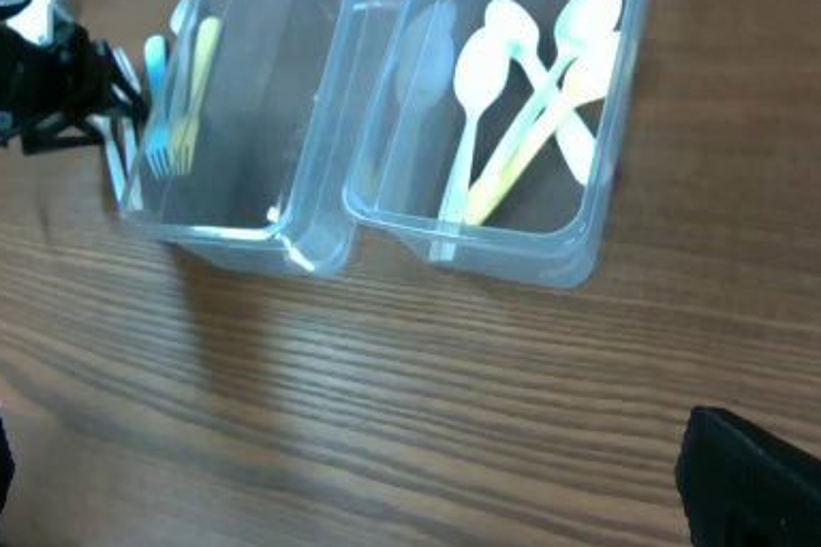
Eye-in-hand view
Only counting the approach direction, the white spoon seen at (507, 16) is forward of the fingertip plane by 16.6 in.
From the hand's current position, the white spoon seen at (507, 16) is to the right.
